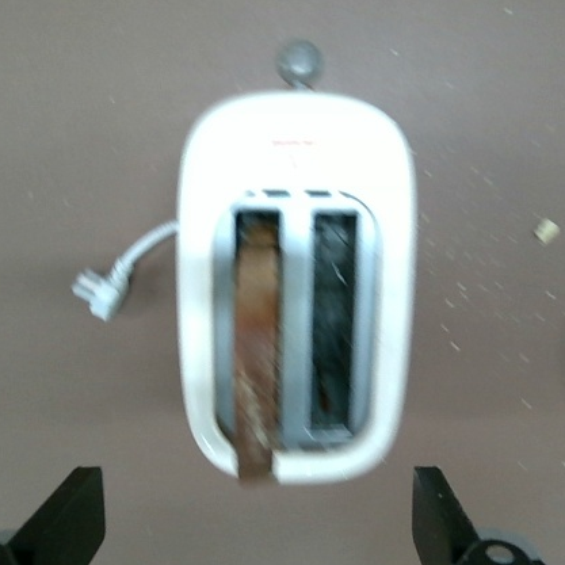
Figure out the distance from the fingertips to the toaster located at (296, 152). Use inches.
6.4 inches in a straight line.

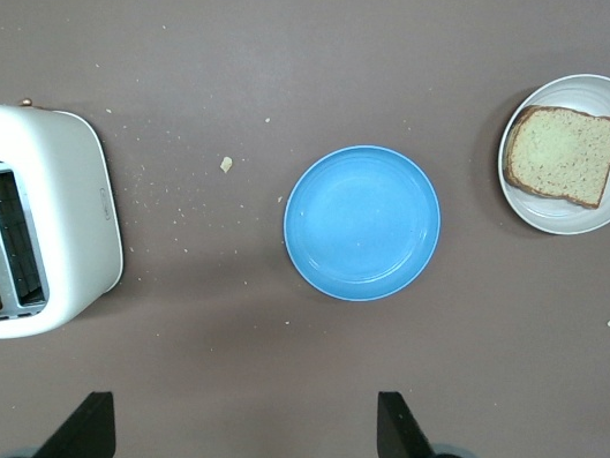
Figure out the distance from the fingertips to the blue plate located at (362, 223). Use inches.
17.3 inches in a straight line.

